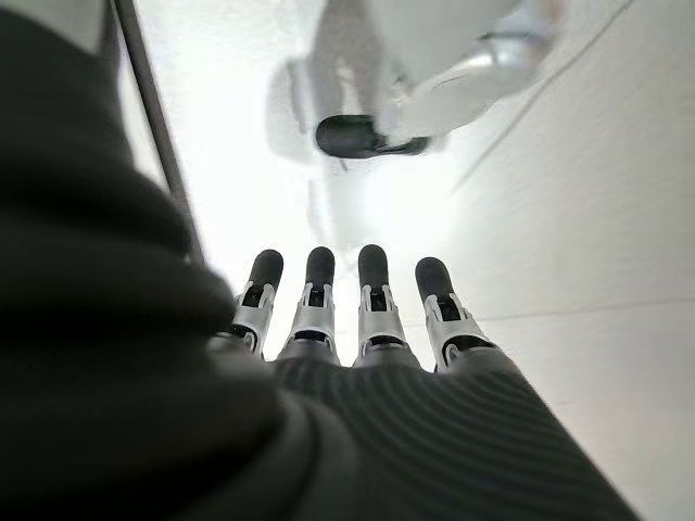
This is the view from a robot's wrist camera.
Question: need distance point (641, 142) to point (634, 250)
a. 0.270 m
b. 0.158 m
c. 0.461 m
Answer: b

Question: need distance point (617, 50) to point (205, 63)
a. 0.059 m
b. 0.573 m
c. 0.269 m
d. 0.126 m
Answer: b

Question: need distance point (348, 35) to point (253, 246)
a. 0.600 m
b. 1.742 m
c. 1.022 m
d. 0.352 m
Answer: d

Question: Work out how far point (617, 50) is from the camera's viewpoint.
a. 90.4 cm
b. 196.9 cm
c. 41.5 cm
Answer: c

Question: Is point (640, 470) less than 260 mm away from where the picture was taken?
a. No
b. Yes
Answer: a

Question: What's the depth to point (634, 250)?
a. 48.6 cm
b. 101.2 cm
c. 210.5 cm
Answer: a

